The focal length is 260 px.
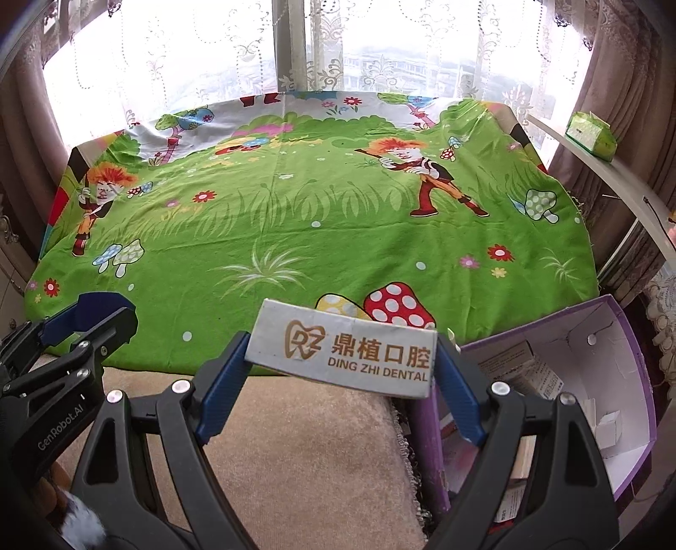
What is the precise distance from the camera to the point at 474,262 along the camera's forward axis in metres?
0.251

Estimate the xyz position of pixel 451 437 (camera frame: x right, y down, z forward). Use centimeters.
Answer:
(9.2, 14.7, 16.9)

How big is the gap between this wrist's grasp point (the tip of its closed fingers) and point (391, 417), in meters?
0.098

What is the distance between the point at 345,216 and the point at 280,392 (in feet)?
0.671

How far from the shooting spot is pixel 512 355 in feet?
0.734

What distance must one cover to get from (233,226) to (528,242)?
0.358 meters

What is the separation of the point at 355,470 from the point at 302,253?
0.199 meters

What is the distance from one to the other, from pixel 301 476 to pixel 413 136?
55.6cm

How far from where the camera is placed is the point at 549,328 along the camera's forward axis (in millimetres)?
217

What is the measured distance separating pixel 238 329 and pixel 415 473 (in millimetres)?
190

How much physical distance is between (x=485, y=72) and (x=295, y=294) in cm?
72.8

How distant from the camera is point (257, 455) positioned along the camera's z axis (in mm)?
104

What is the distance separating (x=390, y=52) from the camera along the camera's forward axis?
0.488 metres

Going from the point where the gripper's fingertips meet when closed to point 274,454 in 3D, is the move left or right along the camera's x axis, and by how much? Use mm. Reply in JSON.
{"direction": "left", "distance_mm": 37}

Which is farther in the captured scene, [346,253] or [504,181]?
[504,181]

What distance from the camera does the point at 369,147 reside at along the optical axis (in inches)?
17.25

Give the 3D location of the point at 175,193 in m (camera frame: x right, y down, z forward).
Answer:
(-0.268, -0.112, 0.345)

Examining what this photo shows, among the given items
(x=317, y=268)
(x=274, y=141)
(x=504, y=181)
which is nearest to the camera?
(x=317, y=268)

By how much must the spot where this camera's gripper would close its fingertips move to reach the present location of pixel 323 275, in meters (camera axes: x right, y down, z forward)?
(-0.019, -0.025, 0.111)

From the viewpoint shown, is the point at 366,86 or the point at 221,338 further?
the point at 366,86

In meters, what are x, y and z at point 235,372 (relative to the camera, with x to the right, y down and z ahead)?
(-0.041, 0.042, 0.088)

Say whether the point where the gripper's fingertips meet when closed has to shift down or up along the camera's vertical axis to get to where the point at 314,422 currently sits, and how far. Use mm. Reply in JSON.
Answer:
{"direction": "down", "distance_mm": 58}

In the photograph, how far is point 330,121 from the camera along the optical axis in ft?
1.715

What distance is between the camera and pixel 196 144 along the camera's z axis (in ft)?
1.598

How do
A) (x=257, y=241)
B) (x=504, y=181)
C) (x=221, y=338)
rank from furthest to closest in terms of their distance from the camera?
1. (x=504, y=181)
2. (x=257, y=241)
3. (x=221, y=338)

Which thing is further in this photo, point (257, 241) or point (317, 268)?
point (257, 241)

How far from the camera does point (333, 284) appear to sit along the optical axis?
23.3cm
